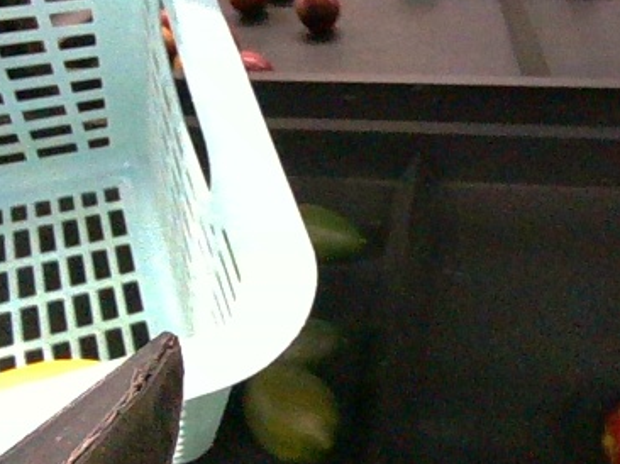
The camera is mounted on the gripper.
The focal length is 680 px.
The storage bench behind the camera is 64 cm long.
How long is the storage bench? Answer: The storage bench is 64 cm long.
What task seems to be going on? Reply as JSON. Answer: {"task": "picking produce into a basket"}
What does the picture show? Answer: A pale green slotted basket is seen close up in front of dark bins holding a few green and reddish fruit-like items.
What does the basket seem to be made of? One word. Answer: Plastic
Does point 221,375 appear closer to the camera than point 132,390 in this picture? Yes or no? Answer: No.
